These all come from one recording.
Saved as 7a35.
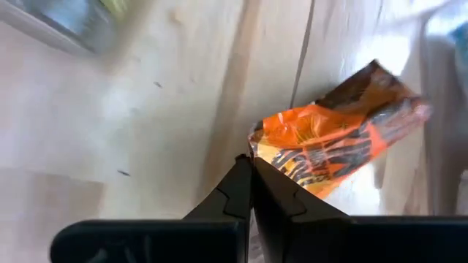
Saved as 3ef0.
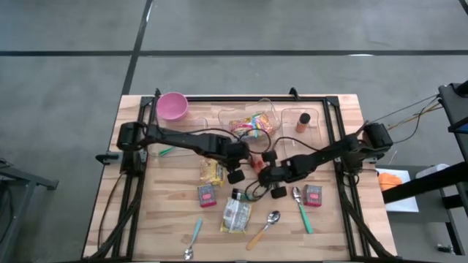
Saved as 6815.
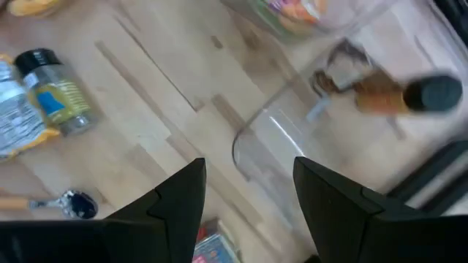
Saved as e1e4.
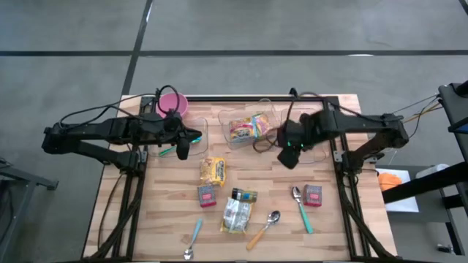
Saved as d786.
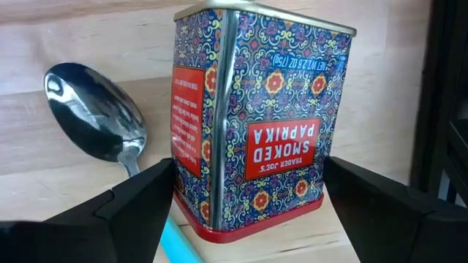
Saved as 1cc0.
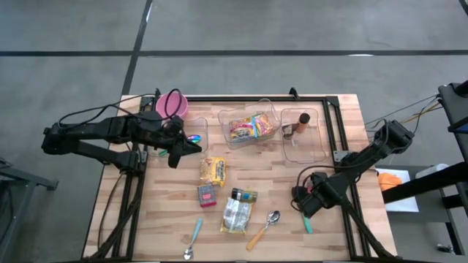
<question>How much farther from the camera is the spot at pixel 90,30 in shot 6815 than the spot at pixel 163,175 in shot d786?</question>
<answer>0.218 meters</answer>
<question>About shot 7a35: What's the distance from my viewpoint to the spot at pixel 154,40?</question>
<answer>0.117 meters</answer>
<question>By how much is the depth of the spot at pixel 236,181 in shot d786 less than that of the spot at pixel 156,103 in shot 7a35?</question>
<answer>0.037 meters</answer>
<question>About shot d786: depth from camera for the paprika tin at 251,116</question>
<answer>0.078 meters</answer>
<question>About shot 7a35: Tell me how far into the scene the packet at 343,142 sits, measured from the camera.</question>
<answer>0.114 meters</answer>
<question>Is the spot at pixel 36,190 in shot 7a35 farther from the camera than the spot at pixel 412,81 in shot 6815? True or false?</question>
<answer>false</answer>
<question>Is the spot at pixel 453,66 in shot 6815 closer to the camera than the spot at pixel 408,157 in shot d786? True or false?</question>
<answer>false</answer>
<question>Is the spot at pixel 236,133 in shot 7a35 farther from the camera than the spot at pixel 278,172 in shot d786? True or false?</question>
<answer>true</answer>
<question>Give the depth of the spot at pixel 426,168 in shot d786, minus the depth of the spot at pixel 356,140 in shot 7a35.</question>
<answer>0.032 meters</answer>
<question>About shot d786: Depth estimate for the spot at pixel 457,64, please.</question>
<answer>0.124 meters</answer>
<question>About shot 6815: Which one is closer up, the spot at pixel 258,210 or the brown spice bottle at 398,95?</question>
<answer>the brown spice bottle at 398,95</answer>
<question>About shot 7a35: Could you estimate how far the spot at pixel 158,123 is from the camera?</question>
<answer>0.118 meters</answer>
